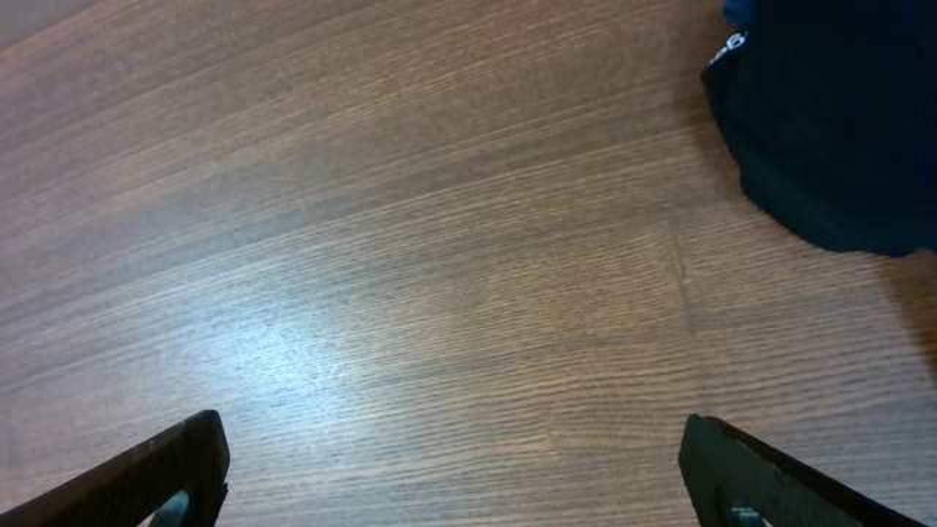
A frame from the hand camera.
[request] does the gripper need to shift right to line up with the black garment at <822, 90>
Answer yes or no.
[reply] yes
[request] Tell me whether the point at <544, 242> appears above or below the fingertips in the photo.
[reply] In the photo, the point at <544, 242> is above the fingertips.
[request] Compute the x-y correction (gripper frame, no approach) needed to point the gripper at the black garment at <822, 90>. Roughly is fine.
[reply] It's 15 cm right and 5 cm up.
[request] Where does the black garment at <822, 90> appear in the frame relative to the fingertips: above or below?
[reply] In the frame, the black garment at <822, 90> is above the fingertips.
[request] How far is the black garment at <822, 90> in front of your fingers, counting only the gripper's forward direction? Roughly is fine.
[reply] I'd say 14 cm.
